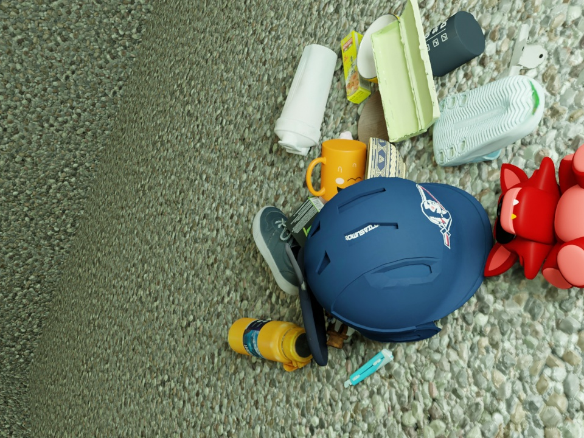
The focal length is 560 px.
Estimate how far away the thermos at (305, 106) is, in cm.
116.0
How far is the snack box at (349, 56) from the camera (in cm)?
109.2
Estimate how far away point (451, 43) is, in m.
0.834
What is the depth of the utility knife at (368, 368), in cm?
90.4
